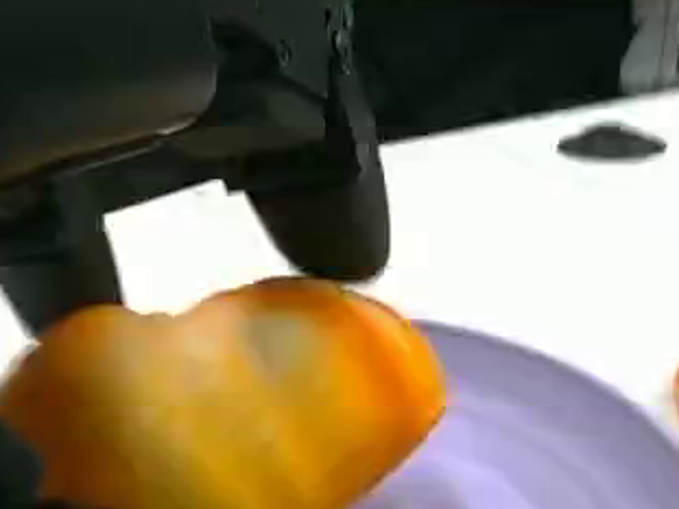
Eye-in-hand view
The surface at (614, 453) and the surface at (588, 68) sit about 69 centimetres from each other.
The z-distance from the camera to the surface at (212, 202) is 49 centimetres.
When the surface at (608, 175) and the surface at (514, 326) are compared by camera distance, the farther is the surface at (608, 175).
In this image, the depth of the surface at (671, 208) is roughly 45 centimetres.
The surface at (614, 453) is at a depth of 23 centimetres.
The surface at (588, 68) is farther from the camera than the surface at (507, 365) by 60 centimetres.
